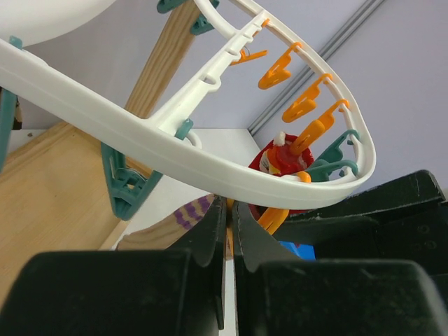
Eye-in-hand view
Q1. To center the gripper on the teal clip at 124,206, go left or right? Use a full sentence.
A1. Relative to the end effector, the teal clip at 124,206 falls on the left.

